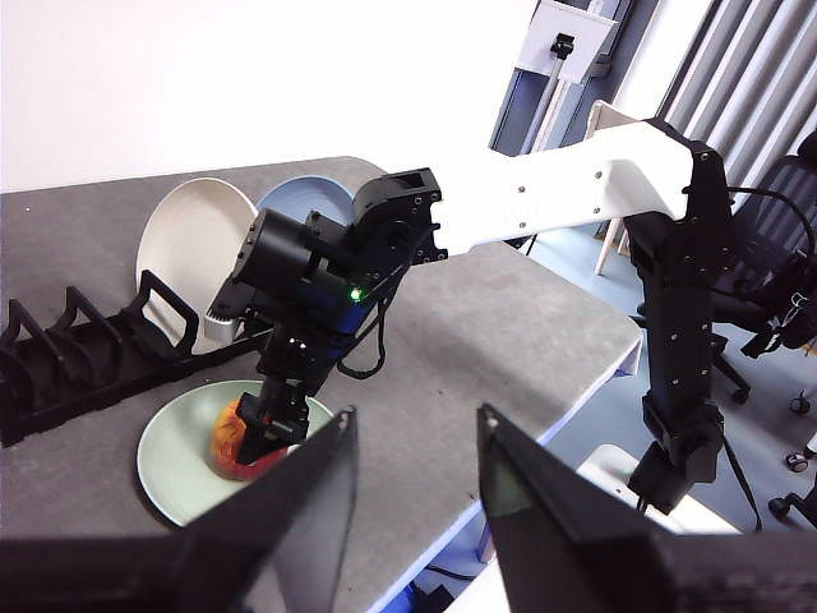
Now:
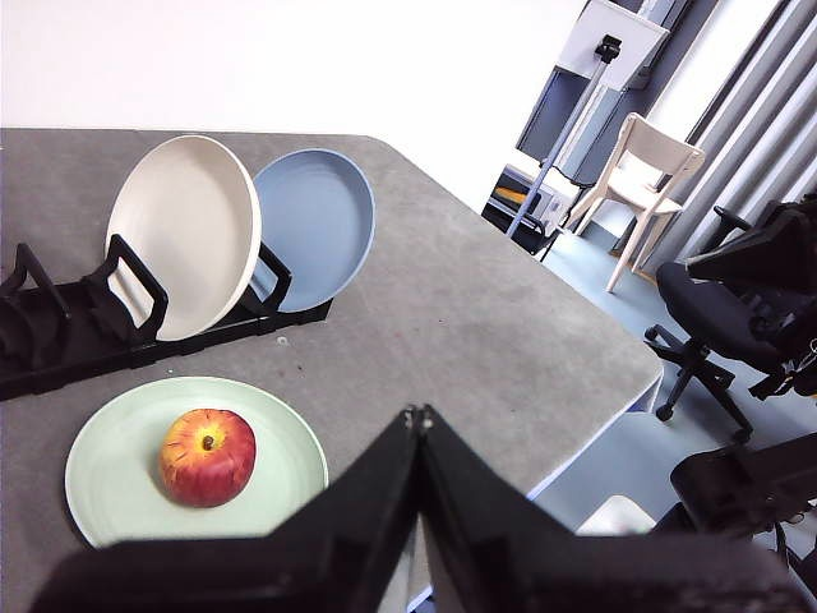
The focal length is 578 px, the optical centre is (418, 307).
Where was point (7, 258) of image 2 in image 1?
[50, 302]
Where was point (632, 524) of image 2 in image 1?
[619, 466]
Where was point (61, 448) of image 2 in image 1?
[129, 450]
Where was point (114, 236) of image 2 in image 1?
[144, 272]
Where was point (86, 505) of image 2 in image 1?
[158, 490]
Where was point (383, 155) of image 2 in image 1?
[364, 171]
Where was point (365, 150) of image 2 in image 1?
[347, 169]
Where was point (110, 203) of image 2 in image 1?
[132, 245]
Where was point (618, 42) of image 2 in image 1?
[571, 39]
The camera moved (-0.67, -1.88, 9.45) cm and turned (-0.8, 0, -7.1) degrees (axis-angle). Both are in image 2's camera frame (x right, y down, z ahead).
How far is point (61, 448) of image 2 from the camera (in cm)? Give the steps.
In image 1: (129, 450)
Lens distortion: small
Without the rotation = (129, 450) rotated by (0.8, 0, 7.1) degrees = (115, 405)
Parallax in x = 115 - 61 = 54 px
Pixels from centre = 115 - 418 = -303 px
Depth = (focal length × move right - pixels from centre × move ahead) / parallax = (578 × (-0.67) - (-303) × 9.45) / 54 = (-387.26 - (-2863.35)) / 54 = 2476.09 / 54 = 45.9 cm
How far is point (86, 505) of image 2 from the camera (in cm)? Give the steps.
In image 1: (158, 490)
Lens distortion: small
Without the rotation = (158, 490) rotated by (0.8, 0, 7.1) degrees = (139, 448)
Parallax in y = 448 - 505 = -57 px
Pixels from centre = 448 - 307 = 141 px
Depth = (focal length × move down - pixels from centre × move ahead) / parallax = (578 × (-1.88) - 141 × 9.45) / (-57) = (-1086.64 - 1332.45) / (-57) = -2419.09 / (-57) = 42.4 cm
